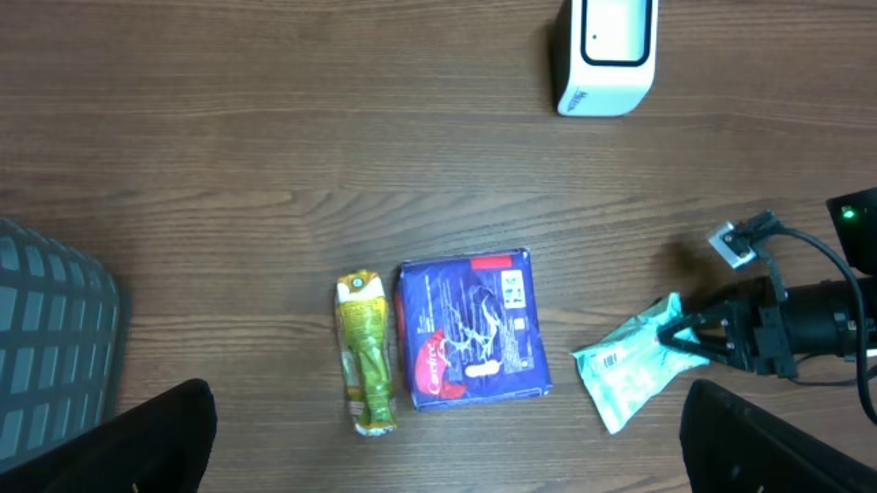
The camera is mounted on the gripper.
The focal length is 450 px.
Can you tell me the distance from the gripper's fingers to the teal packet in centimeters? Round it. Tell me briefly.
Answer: 39 centimeters away.
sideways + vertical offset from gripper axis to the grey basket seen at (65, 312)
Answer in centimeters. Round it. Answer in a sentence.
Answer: Shift 27 centimeters left and 11 centimeters down.
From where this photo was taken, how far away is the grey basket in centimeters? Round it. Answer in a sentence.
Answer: I'd say 31 centimeters.
